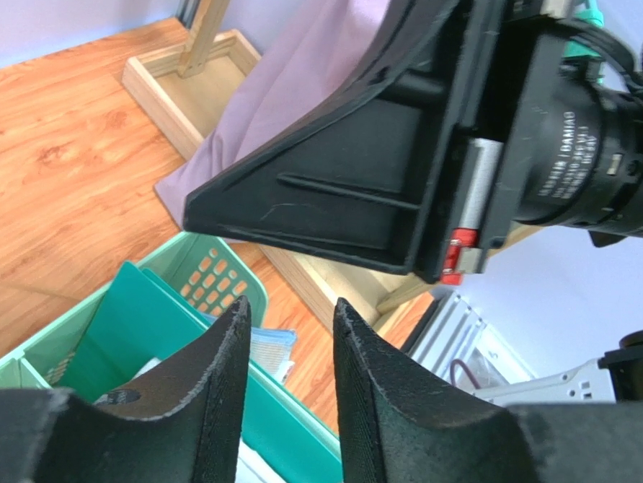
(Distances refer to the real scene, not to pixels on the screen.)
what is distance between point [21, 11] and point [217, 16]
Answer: 265 millimetres.
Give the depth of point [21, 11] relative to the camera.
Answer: 600 millimetres.
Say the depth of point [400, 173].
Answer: 165 millimetres.
